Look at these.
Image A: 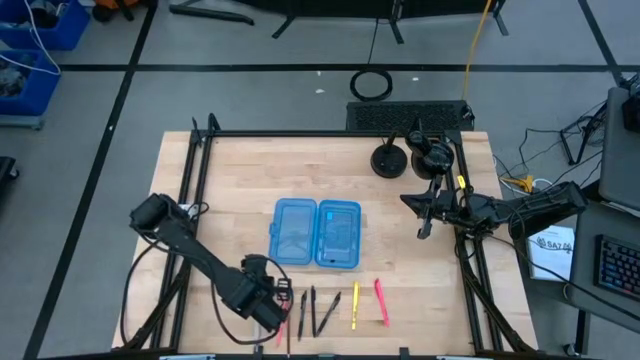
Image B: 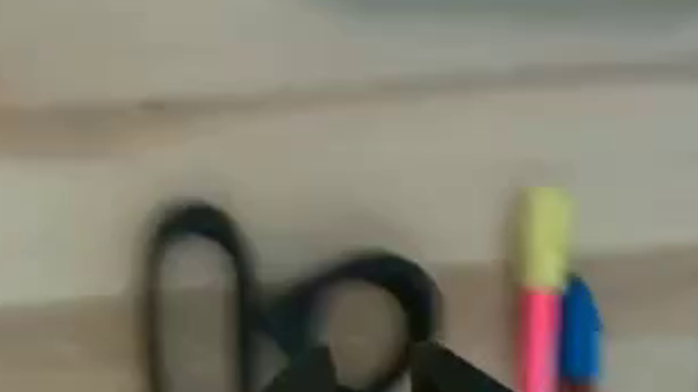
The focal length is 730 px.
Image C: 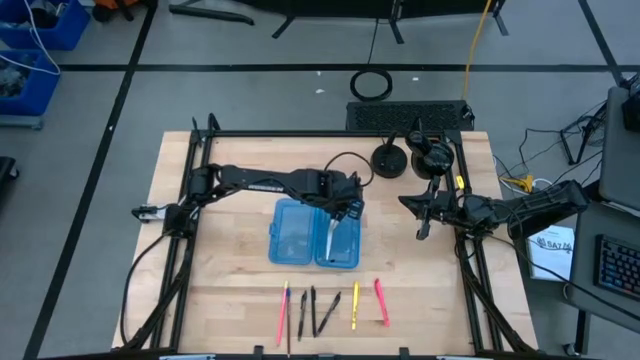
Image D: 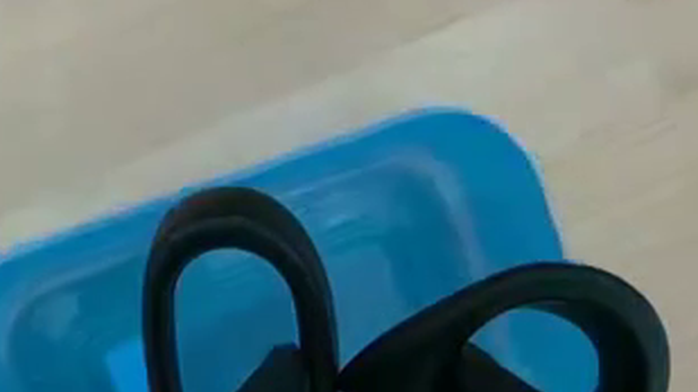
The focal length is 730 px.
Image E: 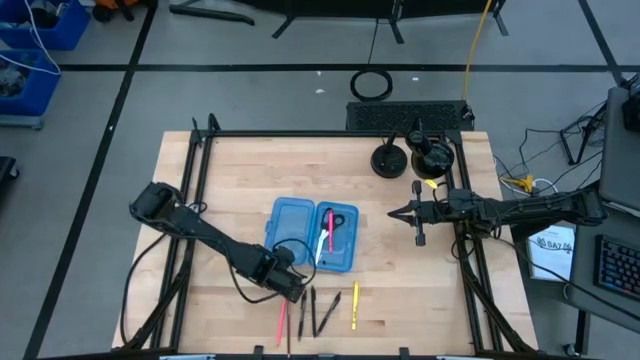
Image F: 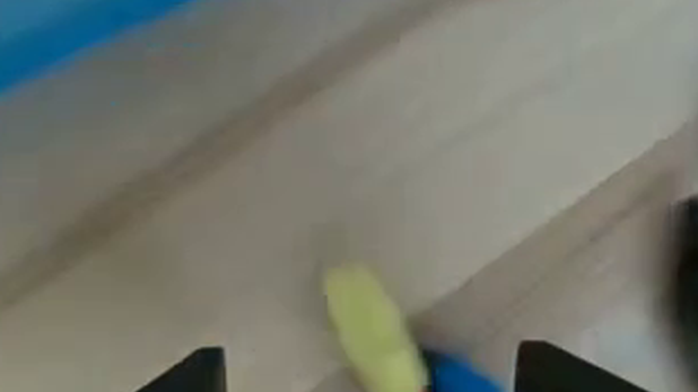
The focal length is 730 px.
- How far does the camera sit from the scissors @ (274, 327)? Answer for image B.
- 169 mm
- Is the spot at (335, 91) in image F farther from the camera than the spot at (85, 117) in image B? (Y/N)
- N
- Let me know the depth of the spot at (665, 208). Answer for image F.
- 125 mm
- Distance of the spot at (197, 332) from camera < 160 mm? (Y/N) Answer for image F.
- Y
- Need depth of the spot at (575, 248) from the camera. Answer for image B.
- 178 mm
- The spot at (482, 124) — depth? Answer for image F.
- 114 mm
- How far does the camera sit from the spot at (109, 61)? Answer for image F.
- 98 mm
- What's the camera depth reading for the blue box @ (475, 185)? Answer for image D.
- 203 mm
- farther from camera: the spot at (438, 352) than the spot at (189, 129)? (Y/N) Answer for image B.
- N
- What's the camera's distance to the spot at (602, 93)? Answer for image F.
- 118 mm
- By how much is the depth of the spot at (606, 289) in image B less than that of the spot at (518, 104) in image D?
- 32 mm
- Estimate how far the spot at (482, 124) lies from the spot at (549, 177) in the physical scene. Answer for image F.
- 15 mm
